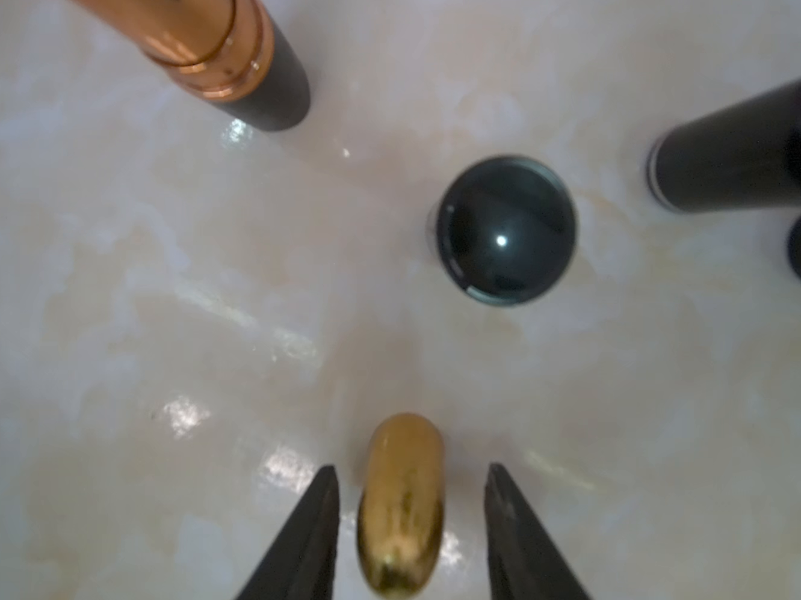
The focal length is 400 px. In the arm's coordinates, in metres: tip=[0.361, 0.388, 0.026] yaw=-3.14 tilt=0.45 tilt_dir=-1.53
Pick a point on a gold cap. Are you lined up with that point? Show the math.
Gold cap: pixel (400, 518)
Where the gripper would land: (413, 494)
Gap right in the picture ≈ -0.002 m
Gap up in the picture ≈ 0.007 m (measured in the arm's xy plane; from this camera angle, the point appears below the landing spot)
Picture right, in the arm's axes = (cos(yaw), sin(yaw)) = (cos(-3.14), sin(-3.14)) = (-1.000, -0.002)
Picture up, in the arm's axes = (-sin(yaw), cos(yaw)) = (0.002, -1.000)
Move = gap right · picture right + gap up · picture up = -0.002 · (-1.000, -0.002) + 0.007 · (0.002, -1.000) = (0.002, -0.007) m
New position = tip + move = (0.361, 0.388) + (0.002, -0.007) = (0.363, 0.381) m
Distance to move = √(0.002² + (-0.007)²) = 0.007 m
Lined up (within 0.02 m)? 0.007 < 0.02, so yes
